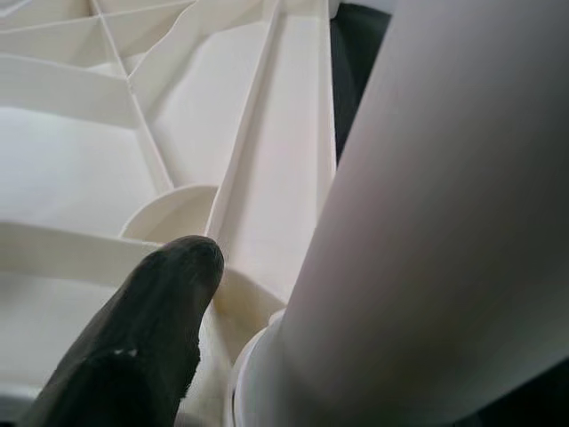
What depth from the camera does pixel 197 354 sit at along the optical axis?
7.1 centimetres

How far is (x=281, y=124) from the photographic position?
0.684ft

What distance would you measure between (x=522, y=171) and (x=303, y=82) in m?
0.22

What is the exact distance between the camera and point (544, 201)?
43 millimetres

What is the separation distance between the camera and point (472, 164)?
0.04 m

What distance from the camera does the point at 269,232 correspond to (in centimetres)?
15.0

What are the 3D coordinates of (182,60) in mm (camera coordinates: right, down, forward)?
(-72, -105, 253)

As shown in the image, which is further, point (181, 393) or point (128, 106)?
point (128, 106)

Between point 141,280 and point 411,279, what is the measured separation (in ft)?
0.16

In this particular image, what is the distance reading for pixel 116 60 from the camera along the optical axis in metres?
0.23

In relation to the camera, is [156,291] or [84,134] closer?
[156,291]

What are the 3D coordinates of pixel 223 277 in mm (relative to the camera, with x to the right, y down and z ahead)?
(-18, 20, 108)

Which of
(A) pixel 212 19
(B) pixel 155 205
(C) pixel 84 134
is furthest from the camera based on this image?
(A) pixel 212 19

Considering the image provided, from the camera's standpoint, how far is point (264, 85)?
0.24 metres

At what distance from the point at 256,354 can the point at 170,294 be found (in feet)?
0.08

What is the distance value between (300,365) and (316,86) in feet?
0.70

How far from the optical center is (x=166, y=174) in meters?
0.16

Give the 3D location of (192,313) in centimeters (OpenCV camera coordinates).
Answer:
(-1.8, 2.1, 7.1)

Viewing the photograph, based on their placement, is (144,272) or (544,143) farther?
(144,272)

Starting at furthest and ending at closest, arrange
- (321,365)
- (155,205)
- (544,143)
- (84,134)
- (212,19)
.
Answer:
(212,19) > (84,134) > (155,205) > (321,365) > (544,143)

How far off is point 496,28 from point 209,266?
7.1 cm

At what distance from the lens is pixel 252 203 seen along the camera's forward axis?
0.16 m

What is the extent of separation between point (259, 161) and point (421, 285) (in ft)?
0.45
